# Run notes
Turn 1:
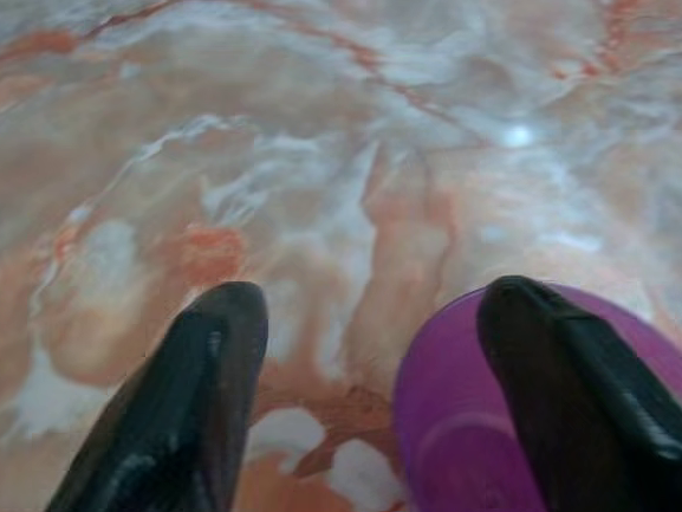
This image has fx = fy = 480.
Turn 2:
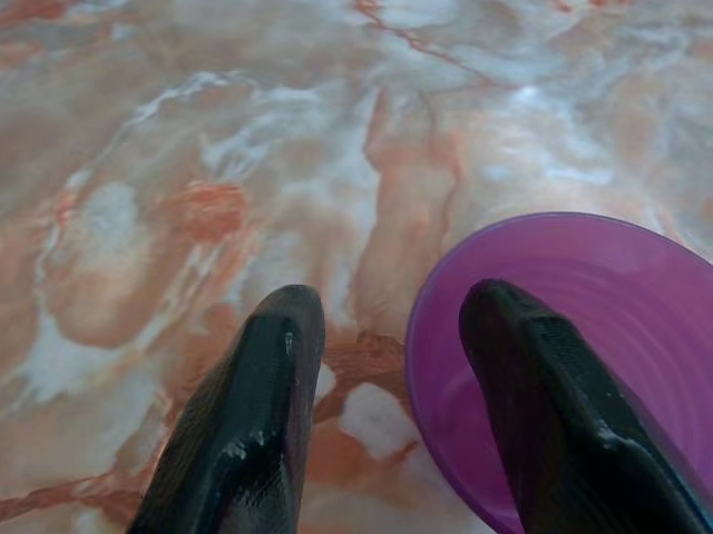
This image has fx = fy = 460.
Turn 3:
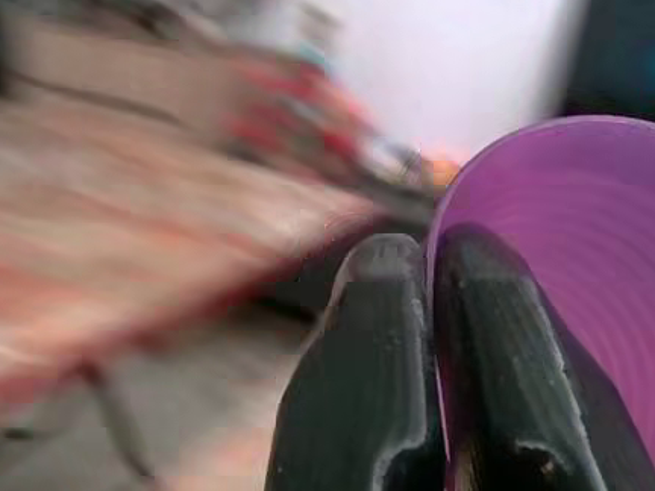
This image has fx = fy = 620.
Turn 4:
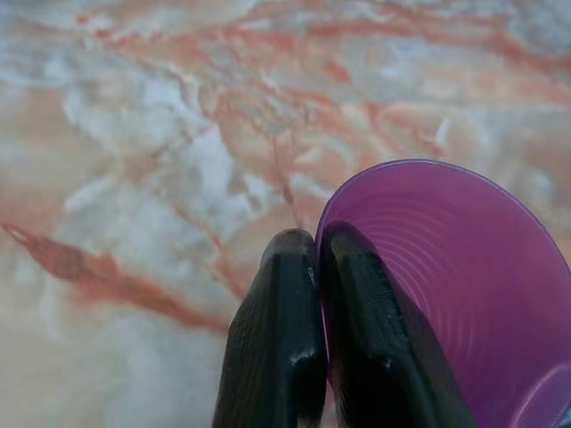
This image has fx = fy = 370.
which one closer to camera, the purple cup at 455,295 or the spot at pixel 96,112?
The purple cup at 455,295 is nearer the lens.
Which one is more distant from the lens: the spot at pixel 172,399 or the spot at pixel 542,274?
Probably the spot at pixel 172,399.
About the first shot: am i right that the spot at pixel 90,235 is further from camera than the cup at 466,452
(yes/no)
yes
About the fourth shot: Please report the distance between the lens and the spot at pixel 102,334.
Estimated at 15.0 cm.
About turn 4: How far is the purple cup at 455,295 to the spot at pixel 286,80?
About 19.8 cm, straight-line.
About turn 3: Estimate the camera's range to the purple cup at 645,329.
About 12.2 cm from the camera.
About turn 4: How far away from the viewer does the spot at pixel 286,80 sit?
26.5 cm from the camera.
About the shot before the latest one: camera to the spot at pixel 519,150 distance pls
It's roughly 10.7 cm from the lens.
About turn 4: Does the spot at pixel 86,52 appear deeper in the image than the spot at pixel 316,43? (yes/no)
no
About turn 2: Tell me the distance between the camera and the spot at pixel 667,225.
19.1 cm.
